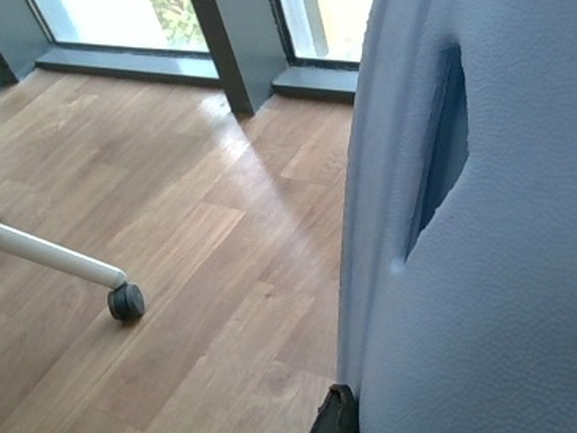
the point at (x=71, y=395) vs the point at (x=549, y=116), which is further away -> The point at (x=71, y=395) is further away.
the point at (x=558, y=82) vs the point at (x=274, y=346), which is further away -> The point at (x=274, y=346) is further away.
the point at (x=350, y=240) vs the point at (x=535, y=199), which is further away -> The point at (x=350, y=240) is further away.
Between the point at (x=71, y=395) and the point at (x=558, y=82), how far is it? No need to be exact. -> Roughly 38 in in a straight line.
How far off is the point at (x=487, y=161) from whoever took this picture? No need to be exact. -> Approximately 3 in.
Tell me how far it is between the point at (x=535, y=199) and the point at (x=274, y=346). No need to be exact. -> Close to 33 in.
